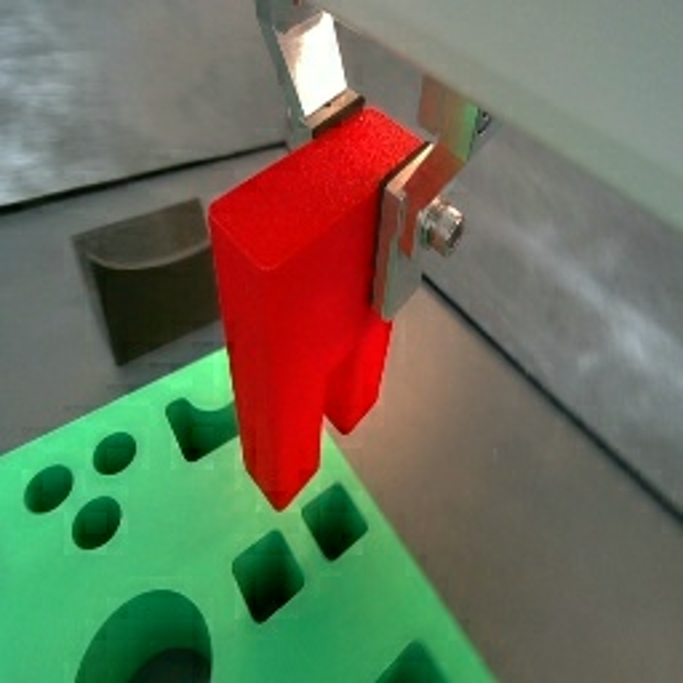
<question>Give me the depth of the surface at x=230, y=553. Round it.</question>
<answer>about 8 inches</answer>
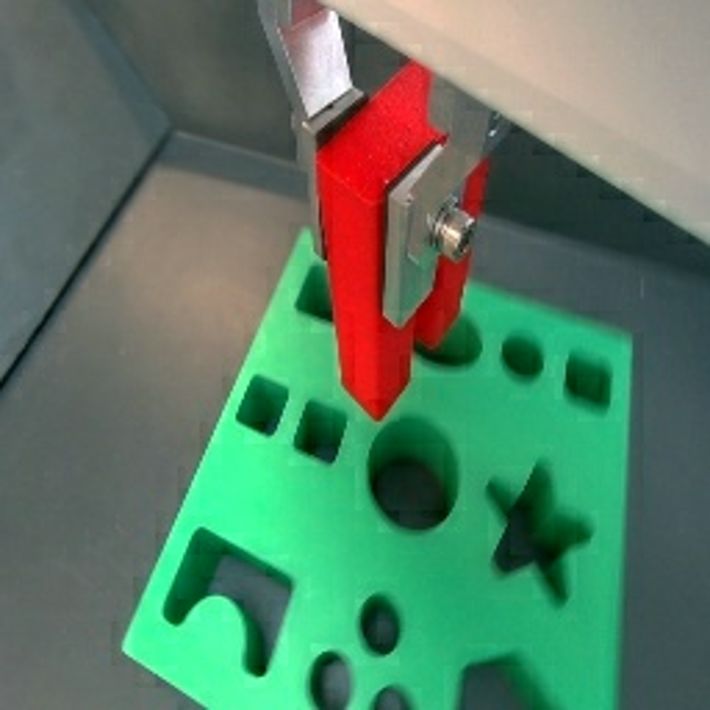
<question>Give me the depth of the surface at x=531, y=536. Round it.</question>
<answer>about 11 inches</answer>
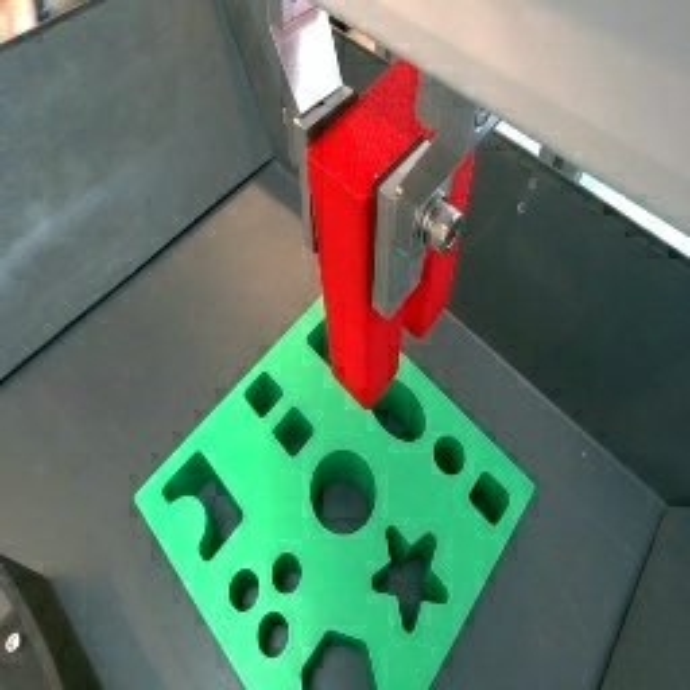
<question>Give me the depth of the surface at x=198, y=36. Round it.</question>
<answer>about 20 inches</answer>
